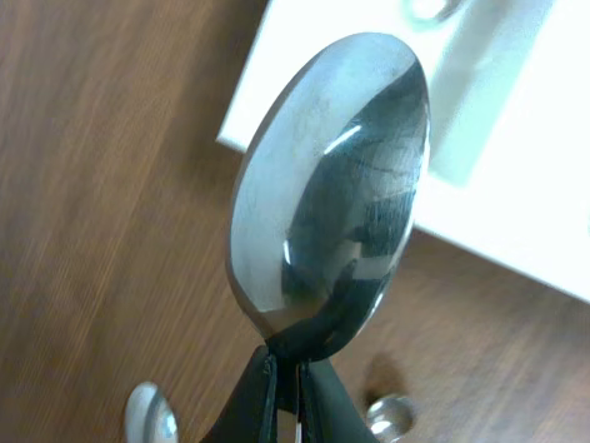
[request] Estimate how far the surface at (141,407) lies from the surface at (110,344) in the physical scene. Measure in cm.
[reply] 5.0
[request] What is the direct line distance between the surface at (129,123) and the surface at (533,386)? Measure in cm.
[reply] 28.9
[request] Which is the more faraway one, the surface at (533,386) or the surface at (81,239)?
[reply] surface at (81,239)
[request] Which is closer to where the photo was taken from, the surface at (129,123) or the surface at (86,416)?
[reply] surface at (129,123)
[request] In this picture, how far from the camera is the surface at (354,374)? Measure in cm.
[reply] 25.1
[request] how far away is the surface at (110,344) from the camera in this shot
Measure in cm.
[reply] 28.7
